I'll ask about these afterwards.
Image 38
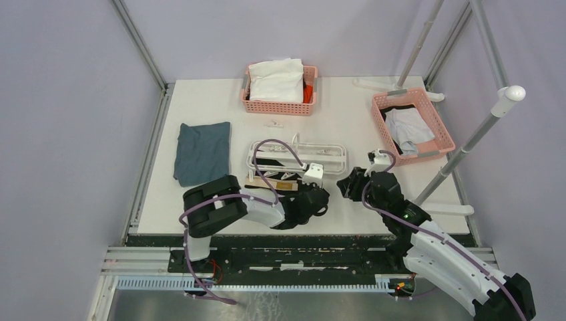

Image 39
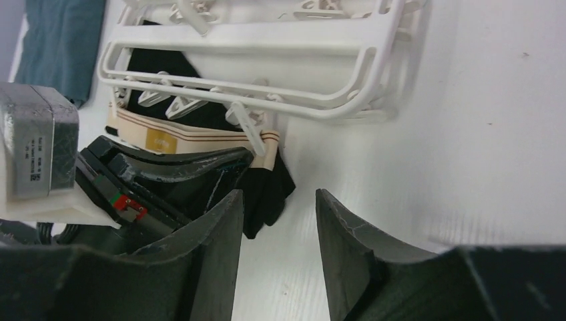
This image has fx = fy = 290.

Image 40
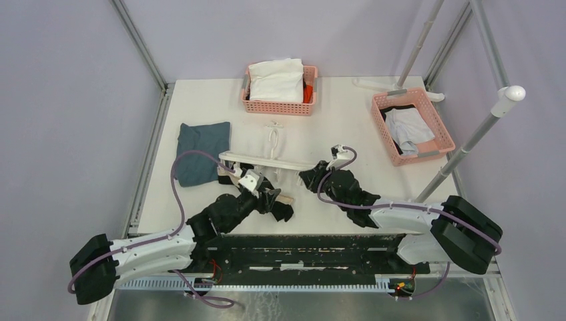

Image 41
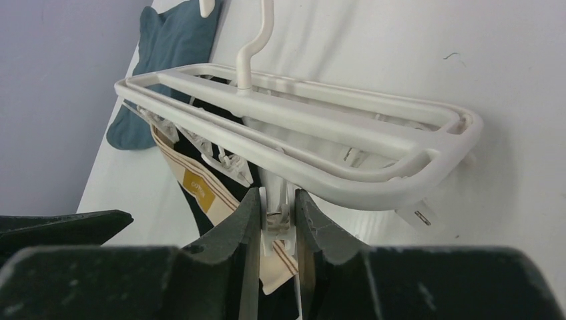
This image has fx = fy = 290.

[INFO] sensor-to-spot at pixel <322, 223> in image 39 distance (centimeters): 12.4
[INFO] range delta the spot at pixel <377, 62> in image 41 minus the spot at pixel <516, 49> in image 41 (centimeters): 6.1
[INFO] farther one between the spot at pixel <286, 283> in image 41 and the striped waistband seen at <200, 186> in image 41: striped waistband seen at <200, 186> in image 41
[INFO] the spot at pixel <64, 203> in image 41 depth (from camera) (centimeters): 61.1
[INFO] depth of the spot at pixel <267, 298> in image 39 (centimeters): 25.9
